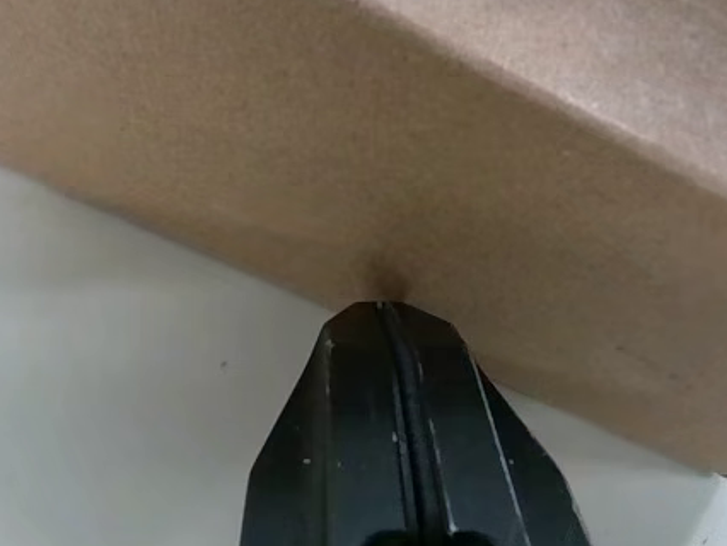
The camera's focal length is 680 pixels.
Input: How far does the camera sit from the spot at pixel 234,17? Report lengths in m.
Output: 0.060 m
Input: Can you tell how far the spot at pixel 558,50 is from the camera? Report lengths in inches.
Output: 2.5 in
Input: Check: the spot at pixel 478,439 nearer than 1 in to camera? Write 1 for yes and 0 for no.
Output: 0
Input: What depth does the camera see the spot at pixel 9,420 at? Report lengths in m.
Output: 0.094 m
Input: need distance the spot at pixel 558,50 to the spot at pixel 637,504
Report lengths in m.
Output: 0.090 m
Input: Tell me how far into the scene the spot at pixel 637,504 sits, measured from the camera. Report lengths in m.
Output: 0.120 m
